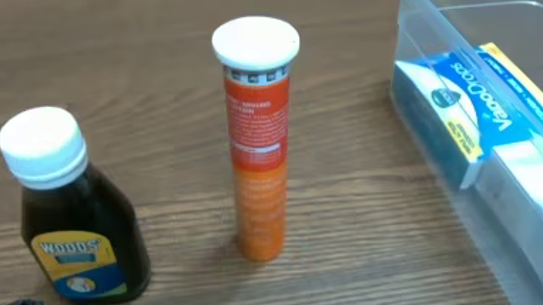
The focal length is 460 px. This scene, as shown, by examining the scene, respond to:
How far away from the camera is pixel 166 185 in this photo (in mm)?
310

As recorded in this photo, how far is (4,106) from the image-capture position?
373 mm

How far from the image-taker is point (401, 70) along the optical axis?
1.108 ft

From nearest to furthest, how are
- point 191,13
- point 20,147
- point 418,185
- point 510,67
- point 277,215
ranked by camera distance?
point 20,147
point 277,215
point 418,185
point 510,67
point 191,13

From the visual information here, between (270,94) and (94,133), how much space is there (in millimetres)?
213

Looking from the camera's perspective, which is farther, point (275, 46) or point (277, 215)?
point (277, 215)

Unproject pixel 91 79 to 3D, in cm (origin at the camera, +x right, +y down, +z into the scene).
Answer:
(-15.6, -6.3, 40.1)

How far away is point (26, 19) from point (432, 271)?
45.9 cm

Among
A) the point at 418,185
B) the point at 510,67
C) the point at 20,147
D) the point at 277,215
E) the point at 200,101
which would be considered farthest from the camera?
the point at 200,101

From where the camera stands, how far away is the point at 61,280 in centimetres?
22.4

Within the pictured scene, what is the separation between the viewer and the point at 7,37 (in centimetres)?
45.3

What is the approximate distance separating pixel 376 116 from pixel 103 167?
20.7cm

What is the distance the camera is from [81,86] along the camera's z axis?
0.393m

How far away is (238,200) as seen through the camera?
0.778ft

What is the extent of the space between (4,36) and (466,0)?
16.55 inches

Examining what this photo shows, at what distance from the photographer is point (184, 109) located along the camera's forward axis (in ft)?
1.216

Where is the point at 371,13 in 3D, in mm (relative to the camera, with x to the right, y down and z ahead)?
(104, -144, 486)

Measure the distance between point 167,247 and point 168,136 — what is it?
0.101 metres

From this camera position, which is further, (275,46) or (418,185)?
(418,185)

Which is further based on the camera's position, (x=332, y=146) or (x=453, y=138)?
(x=332, y=146)

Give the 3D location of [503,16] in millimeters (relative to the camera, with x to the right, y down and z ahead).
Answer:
(175, -103, 352)

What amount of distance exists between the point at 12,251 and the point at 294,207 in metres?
0.172

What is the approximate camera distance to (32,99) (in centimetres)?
38.0
